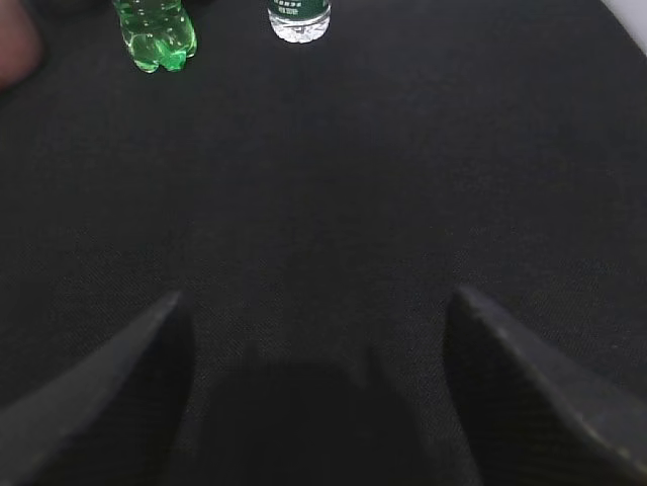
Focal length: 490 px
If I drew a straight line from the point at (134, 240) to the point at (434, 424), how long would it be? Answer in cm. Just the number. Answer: 21
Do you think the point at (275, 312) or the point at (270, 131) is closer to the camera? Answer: point at (275, 312)
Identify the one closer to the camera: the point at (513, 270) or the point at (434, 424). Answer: point at (434, 424)
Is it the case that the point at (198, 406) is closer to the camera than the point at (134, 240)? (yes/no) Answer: yes
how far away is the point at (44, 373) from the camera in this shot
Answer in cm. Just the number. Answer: 27
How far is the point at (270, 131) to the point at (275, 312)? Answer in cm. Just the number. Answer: 15
